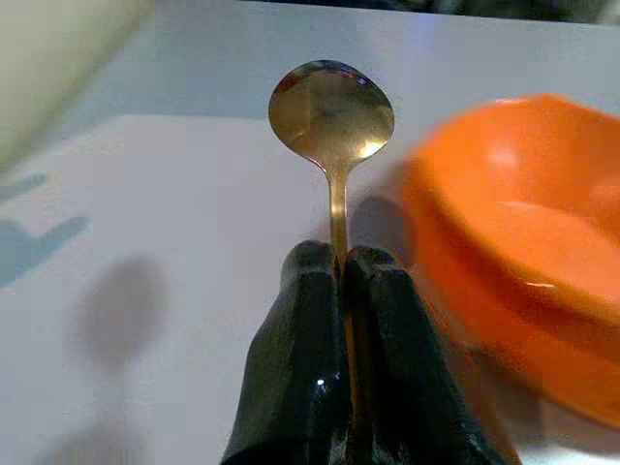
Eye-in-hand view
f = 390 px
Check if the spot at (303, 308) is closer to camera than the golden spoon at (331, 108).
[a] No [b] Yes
b
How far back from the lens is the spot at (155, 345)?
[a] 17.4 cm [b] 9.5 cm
a
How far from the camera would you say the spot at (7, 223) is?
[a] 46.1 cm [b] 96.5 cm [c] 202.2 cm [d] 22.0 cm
d
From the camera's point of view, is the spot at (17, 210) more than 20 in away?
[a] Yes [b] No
b
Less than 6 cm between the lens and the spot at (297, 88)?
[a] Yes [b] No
b
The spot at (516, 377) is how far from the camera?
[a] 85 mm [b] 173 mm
b
